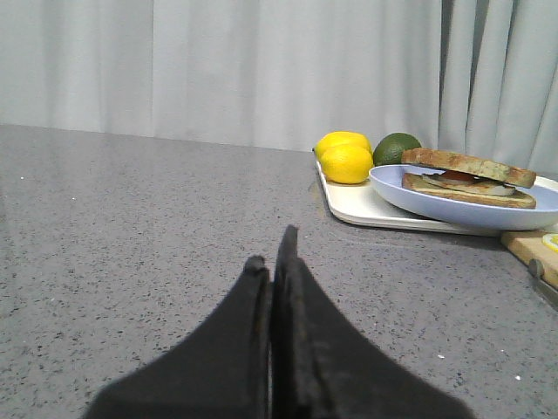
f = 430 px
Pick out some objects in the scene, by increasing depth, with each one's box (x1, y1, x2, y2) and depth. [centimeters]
- wooden cutting board: [500, 230, 558, 289], 40.8 cm
- sandwich: [401, 148, 536, 209], 50.9 cm
- white cutting board: [316, 161, 500, 237], 52.4 cm
- light blue plate: [370, 165, 558, 230], 57.5 cm
- yellow lemon: [320, 144, 373, 184], 57.7 cm
- yellow lemon: [373, 133, 422, 166], 63.6 cm
- yellow lemon: [314, 131, 372, 161], 64.3 cm

